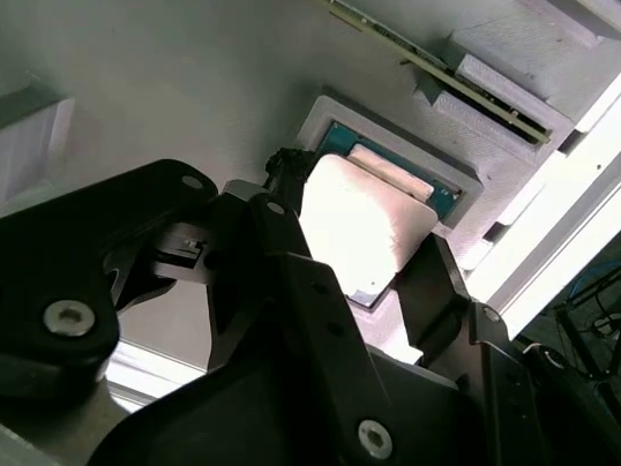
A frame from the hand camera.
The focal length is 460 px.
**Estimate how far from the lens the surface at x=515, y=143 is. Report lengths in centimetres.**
11.9

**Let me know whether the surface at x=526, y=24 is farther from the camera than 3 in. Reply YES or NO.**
YES

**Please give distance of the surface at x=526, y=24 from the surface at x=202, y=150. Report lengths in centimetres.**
10.5

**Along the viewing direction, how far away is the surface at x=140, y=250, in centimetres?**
9.9

